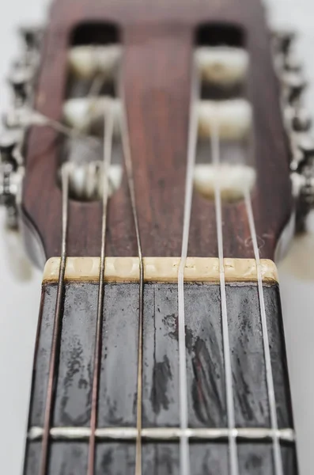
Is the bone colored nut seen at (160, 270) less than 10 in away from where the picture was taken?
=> yep
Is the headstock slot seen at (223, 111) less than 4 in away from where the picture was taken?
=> nope
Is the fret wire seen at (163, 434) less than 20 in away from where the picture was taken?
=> yep
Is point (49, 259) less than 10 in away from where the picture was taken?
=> yep
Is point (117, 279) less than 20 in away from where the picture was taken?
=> yep
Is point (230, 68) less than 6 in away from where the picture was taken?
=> nope
